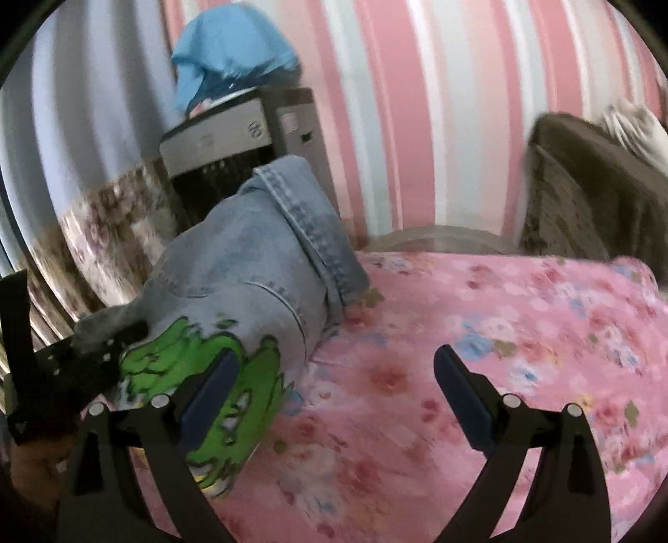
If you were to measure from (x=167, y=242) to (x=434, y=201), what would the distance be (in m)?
0.852

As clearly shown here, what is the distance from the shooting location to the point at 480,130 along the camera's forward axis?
0.558 metres

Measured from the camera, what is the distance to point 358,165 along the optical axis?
29.72 inches

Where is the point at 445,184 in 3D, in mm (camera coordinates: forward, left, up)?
(704, -342, 275)

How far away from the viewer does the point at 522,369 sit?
18.3 centimetres

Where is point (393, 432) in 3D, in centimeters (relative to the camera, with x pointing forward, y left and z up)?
(17.5, -4.7, -12.6)

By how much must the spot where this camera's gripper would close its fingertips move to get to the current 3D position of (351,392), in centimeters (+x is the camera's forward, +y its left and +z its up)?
(8.3, -1.4, -6.8)

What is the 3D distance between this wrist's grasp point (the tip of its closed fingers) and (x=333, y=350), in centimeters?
13.2

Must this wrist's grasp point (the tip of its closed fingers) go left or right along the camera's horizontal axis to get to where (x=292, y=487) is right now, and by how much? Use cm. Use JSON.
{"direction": "left", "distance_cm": 3.4}

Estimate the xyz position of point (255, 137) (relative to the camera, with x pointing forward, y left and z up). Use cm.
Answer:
(45.3, 15.9, 27.8)

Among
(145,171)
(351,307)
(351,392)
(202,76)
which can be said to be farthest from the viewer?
(145,171)

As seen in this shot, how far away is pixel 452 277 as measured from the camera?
30.5 centimetres

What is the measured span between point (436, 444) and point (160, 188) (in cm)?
89.3

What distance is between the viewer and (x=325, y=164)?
74.9cm

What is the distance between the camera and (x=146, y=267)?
0.623 meters

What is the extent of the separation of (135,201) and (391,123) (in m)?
0.773

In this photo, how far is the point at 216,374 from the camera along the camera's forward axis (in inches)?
3.44

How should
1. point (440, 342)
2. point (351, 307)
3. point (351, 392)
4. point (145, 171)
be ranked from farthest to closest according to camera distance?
point (145, 171), point (351, 307), point (440, 342), point (351, 392)

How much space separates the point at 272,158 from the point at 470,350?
484mm

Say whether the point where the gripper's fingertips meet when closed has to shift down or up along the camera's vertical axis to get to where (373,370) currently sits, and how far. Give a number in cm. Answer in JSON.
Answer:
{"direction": "down", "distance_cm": 5.3}

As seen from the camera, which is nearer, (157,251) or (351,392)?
(351,392)

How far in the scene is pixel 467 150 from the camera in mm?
613

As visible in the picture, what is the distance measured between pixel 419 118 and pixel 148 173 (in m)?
0.817

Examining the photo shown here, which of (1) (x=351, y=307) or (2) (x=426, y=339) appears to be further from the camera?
(1) (x=351, y=307)

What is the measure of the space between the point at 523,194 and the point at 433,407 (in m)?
0.767

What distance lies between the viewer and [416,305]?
28.1 centimetres

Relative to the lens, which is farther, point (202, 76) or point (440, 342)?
point (202, 76)
